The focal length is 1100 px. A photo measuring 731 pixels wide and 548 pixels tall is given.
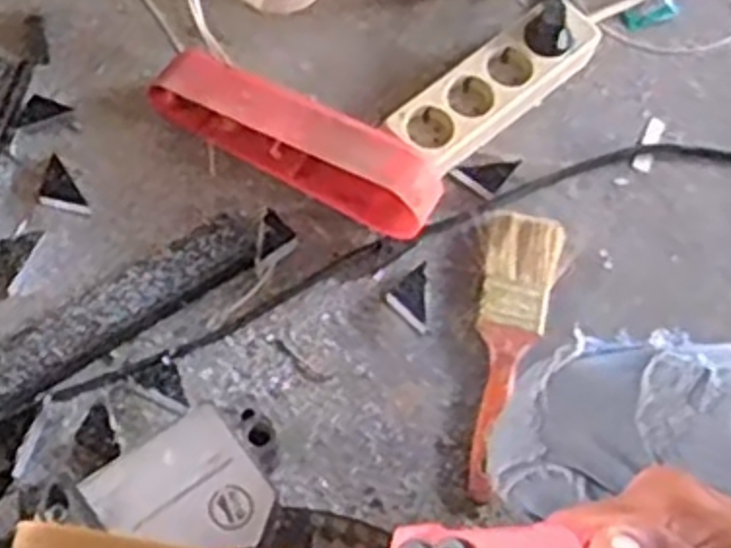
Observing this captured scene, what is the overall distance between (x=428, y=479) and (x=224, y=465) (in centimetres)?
15.9

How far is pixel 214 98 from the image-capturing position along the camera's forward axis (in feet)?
2.70

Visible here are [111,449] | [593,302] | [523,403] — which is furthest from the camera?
[593,302]

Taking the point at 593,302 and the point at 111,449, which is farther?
the point at 593,302

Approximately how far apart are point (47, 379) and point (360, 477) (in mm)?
230

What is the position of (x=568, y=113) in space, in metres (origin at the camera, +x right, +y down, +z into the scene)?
(0.162, -0.129, 0.904)

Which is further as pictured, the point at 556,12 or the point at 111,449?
the point at 556,12

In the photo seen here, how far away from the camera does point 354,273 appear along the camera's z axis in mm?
830

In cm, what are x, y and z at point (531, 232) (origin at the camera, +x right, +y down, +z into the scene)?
(12.4, -3.2, 84.4)

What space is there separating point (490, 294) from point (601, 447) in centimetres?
22.3

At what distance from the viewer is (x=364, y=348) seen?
2.662 ft

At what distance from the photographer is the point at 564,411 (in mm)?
637

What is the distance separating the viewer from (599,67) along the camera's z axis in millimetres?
923

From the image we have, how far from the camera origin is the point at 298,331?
812mm

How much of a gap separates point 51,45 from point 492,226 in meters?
0.39

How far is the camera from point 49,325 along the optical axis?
0.77 meters

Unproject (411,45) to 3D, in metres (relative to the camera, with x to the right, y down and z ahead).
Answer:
(0.037, -0.191, 0.925)

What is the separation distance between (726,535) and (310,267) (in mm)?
465

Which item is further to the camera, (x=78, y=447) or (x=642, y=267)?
(x=642, y=267)

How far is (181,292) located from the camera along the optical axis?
2.630 ft

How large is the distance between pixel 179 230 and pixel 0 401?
187mm

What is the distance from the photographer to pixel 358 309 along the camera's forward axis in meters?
0.82

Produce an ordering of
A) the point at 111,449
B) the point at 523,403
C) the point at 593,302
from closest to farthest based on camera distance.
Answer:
the point at 523,403
the point at 111,449
the point at 593,302
